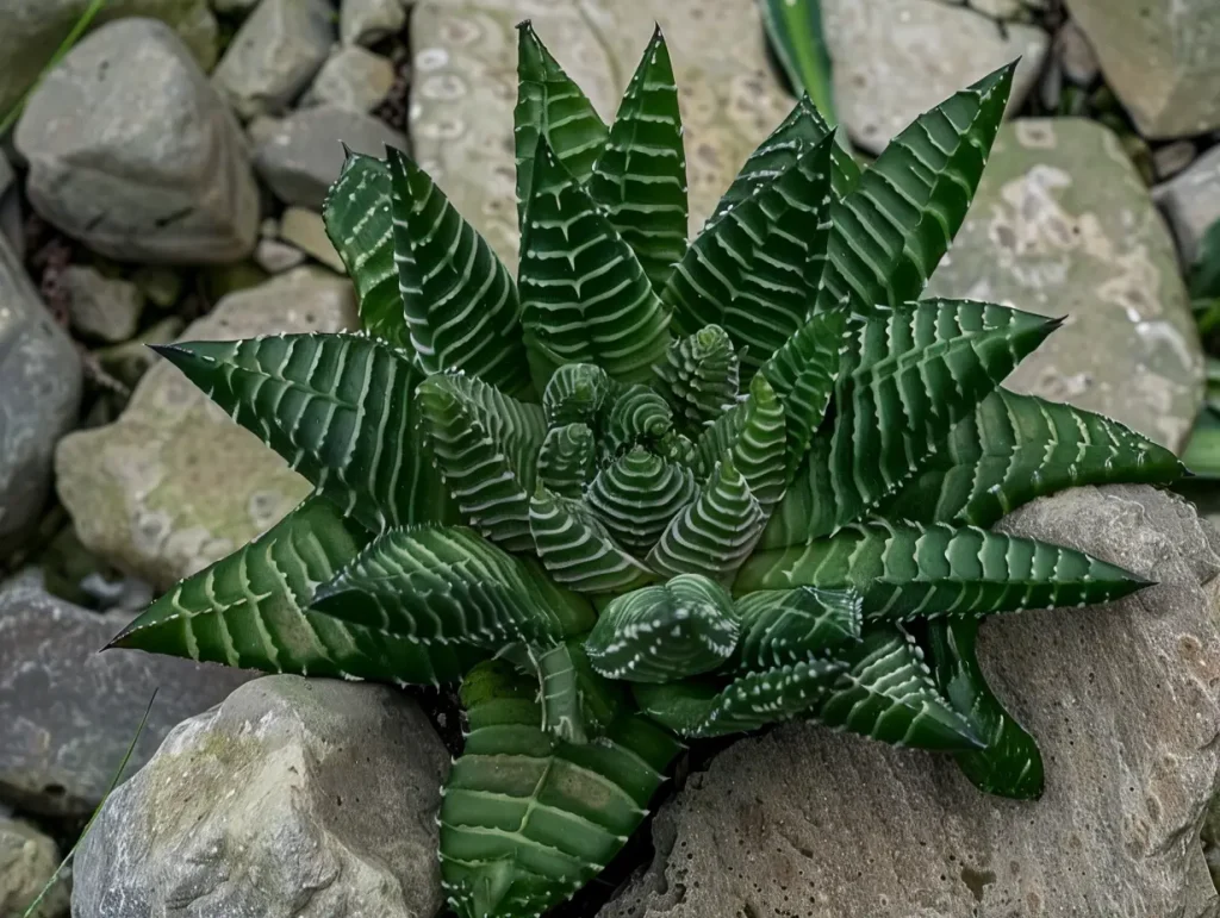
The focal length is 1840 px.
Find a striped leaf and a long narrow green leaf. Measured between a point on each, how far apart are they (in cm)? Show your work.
Striped leaf: at (939, 569), depth ≈ 20.7 cm
Long narrow green leaf: at (329, 417), depth ≈ 20.5 cm
Gap in the image plane ≈ 7.0 cm
Depth gap = 20.7 - 20.5 = 0.2 cm
Total distance = sqrt(gap in the image plane^2 + depth gap^2) = sqrt(7.0^2 + 0.2^2) = 7.0 cm
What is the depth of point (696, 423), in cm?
22.3
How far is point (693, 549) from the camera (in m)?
0.21
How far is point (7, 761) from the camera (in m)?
0.30
